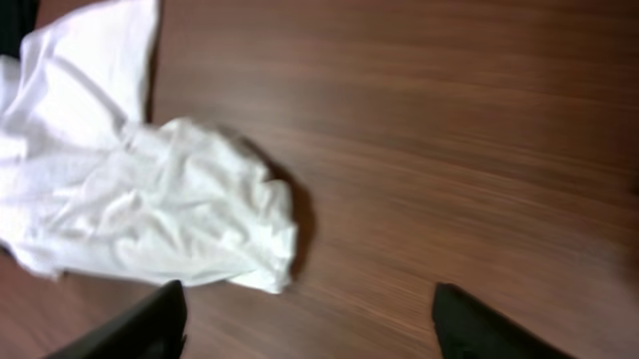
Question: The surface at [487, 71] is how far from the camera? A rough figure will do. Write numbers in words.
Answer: twenty-six centimetres

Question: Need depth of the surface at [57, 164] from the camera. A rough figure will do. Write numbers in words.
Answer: forty-one centimetres

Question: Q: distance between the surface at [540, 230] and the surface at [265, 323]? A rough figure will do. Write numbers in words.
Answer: twenty-six centimetres

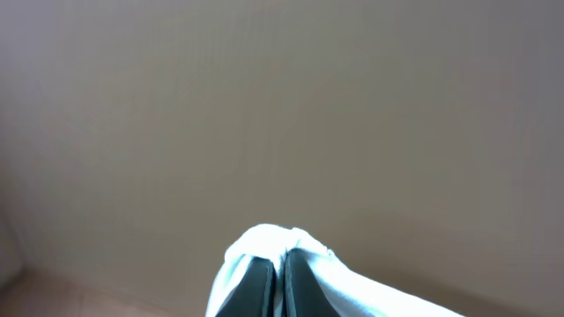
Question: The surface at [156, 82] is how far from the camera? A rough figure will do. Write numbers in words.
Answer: twenty-eight centimetres

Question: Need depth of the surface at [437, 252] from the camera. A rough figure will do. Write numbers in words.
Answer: twenty-nine centimetres

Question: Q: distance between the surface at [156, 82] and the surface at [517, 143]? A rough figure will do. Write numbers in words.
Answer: thirty-two centimetres

